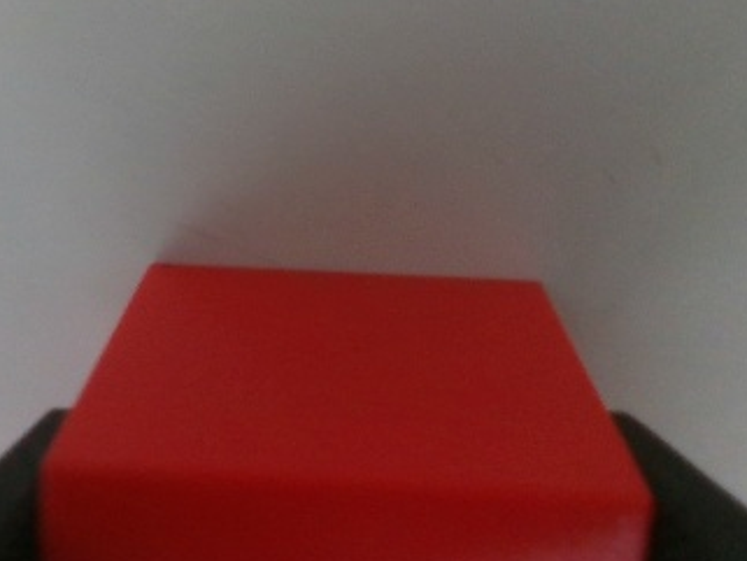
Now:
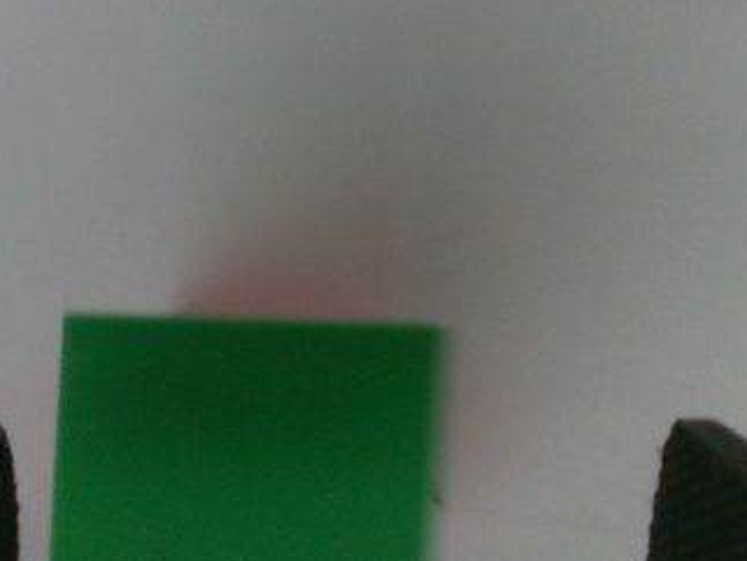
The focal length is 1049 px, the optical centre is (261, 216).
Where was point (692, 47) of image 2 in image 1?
out of view
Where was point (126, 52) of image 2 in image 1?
out of view
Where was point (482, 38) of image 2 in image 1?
out of view
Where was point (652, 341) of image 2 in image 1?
out of view
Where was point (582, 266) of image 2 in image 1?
out of view
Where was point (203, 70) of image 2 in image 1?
out of view
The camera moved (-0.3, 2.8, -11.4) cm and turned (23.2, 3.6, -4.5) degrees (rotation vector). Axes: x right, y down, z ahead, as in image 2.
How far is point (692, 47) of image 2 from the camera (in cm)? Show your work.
Match in image 1: out of view, so can't triangulate
Depth by eye ≈ 23.3 cm
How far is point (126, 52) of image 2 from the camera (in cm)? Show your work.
Match in image 1: out of view, so can't triangulate
Depth by eye ≈ 23.4 cm
